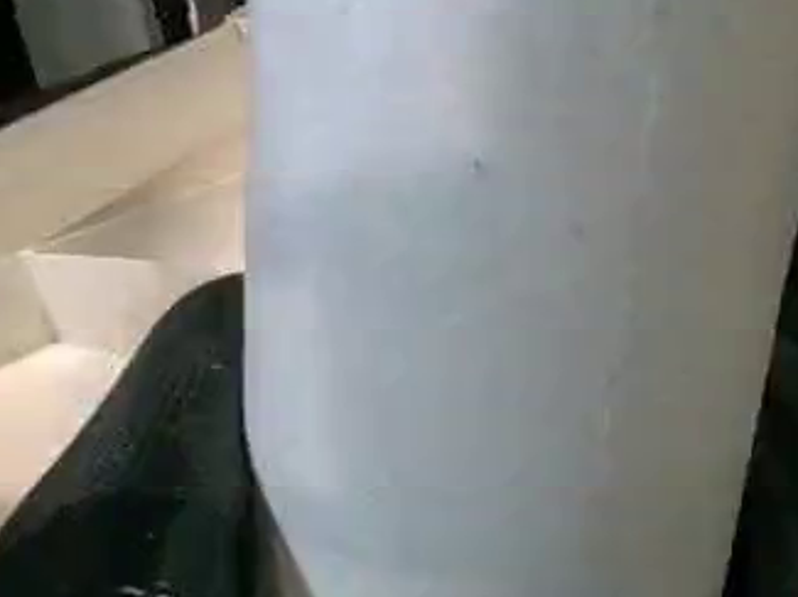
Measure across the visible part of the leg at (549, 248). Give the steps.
Real size ≈ 4.0 cm
Opposite edges: (247, 245), (790, 251)
Size in the image = √((790 − 247)² + (251 − 245)²) = 543 px
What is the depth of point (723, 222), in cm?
6.3
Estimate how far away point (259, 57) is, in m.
0.070
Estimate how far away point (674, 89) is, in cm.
5.9
